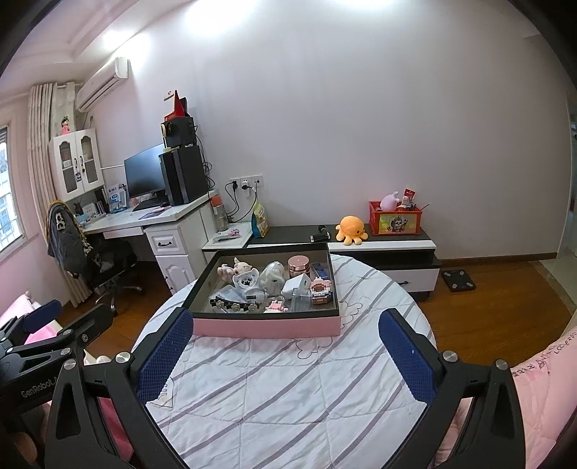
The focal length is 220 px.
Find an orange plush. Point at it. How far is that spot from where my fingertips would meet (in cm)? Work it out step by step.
Where the fingertips would meet: at (286, 308), depth ≈ 12.9 cm
Orange plush: at (350, 226), depth ≈ 125.3 cm
Forward = object depth − fingertip depth = 125.3 − 12.9 = 112.4 cm
Right of the fingertips ≈ 38.2 cm
Down from the fingertips ≈ -16.0 cm
Total distance = √(forward² + right² + down²) = √(112.4² + 38.2² + (-16.0)²) = 119.8 cm
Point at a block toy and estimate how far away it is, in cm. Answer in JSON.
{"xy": [320, 289], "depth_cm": 43.3}
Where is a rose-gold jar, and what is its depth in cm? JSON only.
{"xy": [299, 264], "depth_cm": 45.7}
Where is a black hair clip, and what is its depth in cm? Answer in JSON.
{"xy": [234, 306], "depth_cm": 37.7}
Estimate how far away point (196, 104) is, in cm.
132.1
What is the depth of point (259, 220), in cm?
148.3
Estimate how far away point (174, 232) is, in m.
1.197
